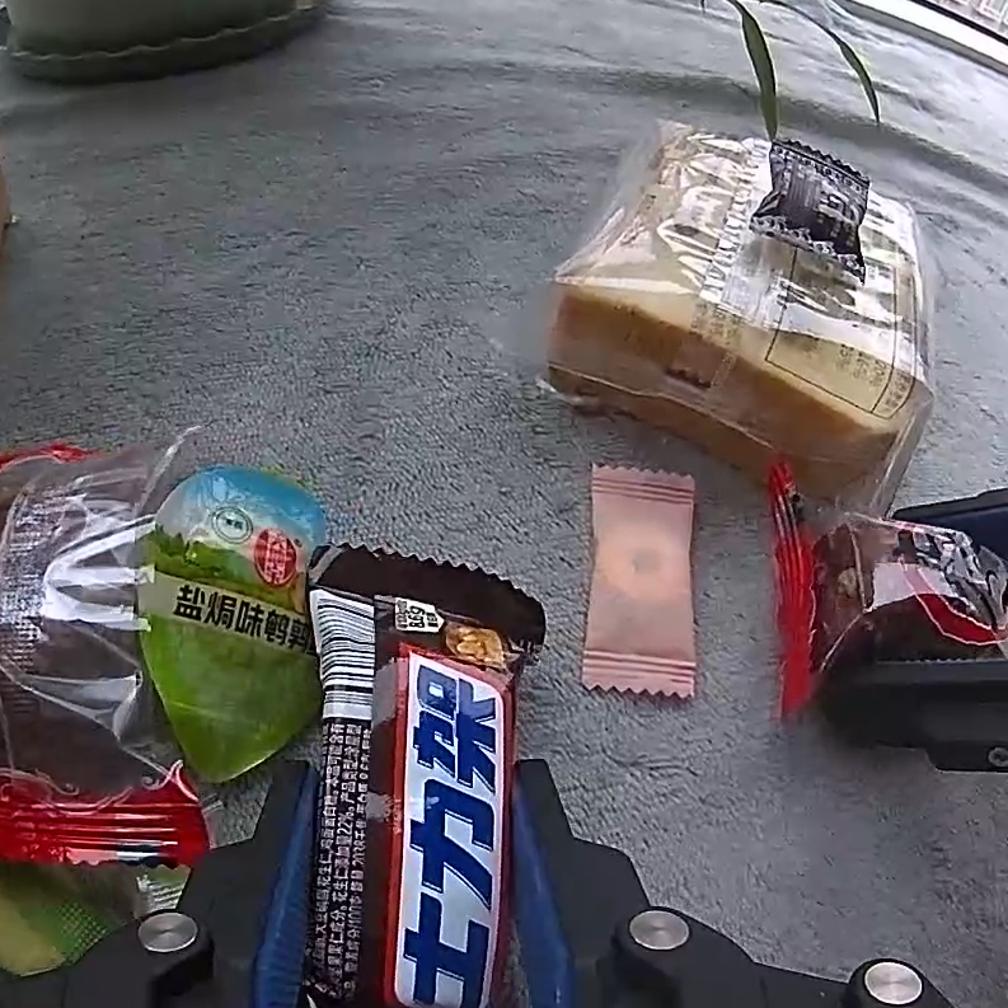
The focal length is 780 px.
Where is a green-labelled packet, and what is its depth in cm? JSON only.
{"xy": [225, 640], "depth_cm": 11.7}
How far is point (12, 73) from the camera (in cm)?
23.3
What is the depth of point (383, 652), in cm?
11.8
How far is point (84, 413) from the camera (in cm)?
15.7
